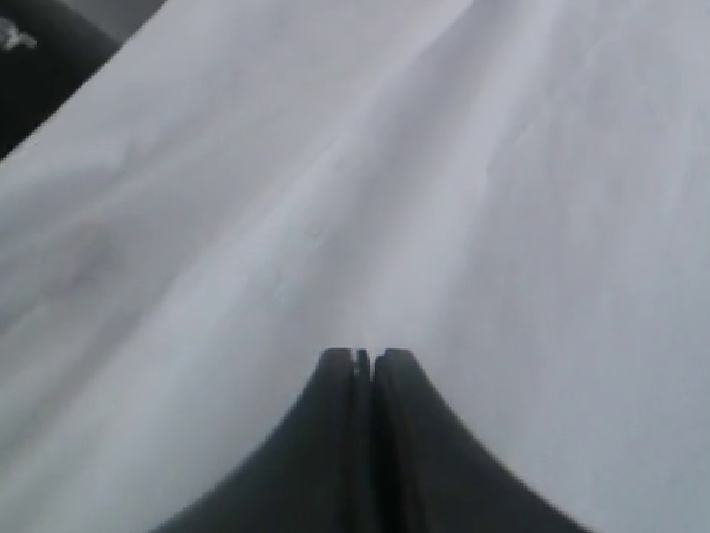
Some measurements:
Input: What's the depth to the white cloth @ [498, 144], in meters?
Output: Estimated at 0.738 m.
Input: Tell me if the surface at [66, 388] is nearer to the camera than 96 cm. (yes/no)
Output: yes
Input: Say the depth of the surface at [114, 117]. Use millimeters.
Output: It's about 620 mm away.
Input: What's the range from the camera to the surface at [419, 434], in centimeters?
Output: About 8.7 cm from the camera.
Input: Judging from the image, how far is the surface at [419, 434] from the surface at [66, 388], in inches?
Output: About 22.7 in, straight-line.
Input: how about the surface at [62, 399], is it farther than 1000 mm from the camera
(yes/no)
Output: no
